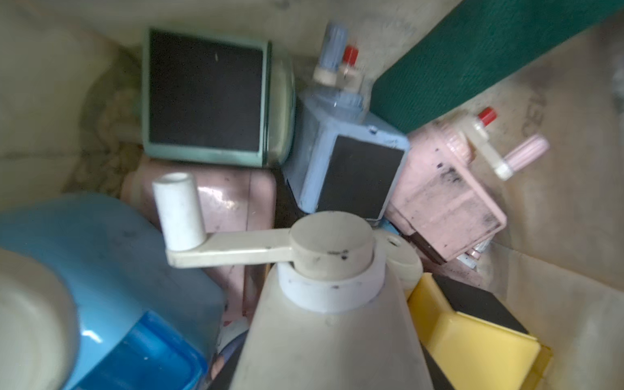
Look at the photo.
When pixel (139, 359) and pixel (480, 170) are compared by camera distance, the farther is pixel (480, 170).
Along the camera's viewing axis, pixel (592, 167) is 106 millimetres out.
Between pixel (437, 309) and pixel (605, 361), the one closer to the camera is pixel (605, 361).
